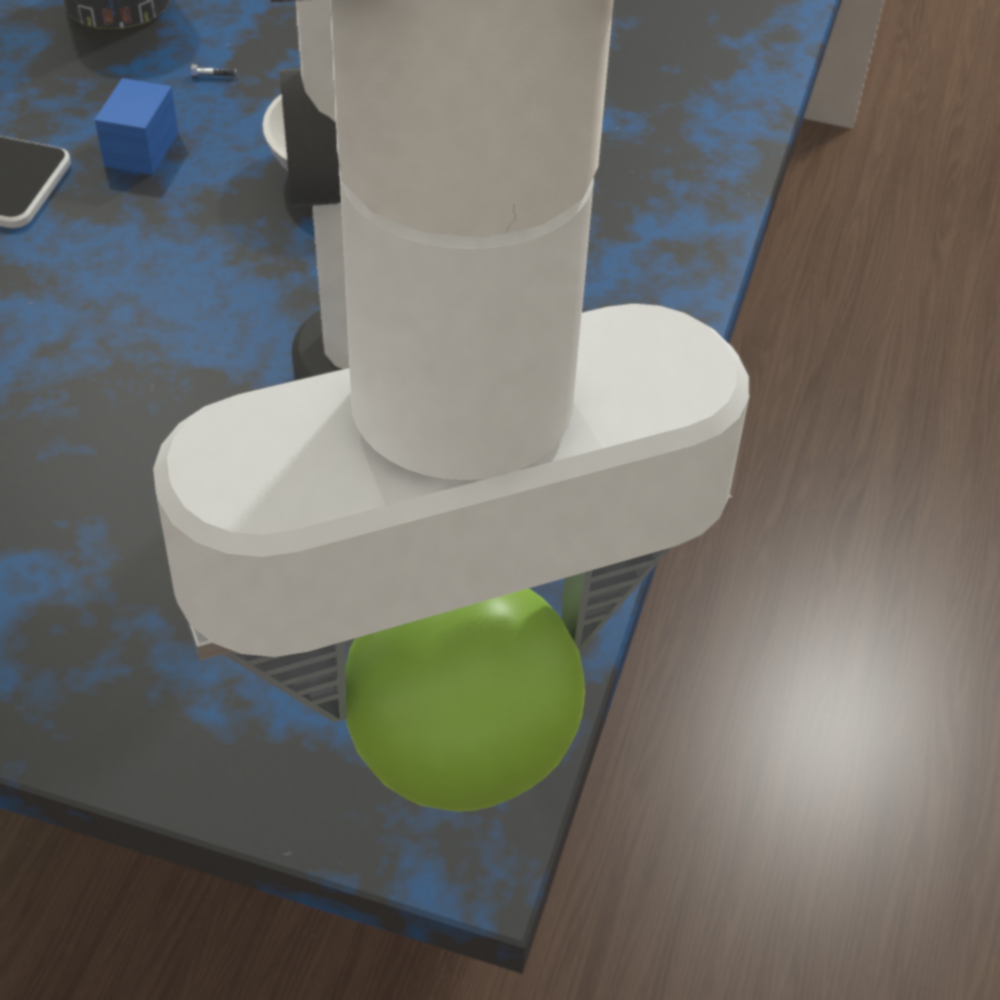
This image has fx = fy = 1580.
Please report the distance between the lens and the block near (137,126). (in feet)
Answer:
Somewhere near 3.2 feet.
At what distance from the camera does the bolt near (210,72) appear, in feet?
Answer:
Approximately 3.5 feet.
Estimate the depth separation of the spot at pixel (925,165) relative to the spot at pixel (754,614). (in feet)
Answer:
Around 1.6 feet deeper.
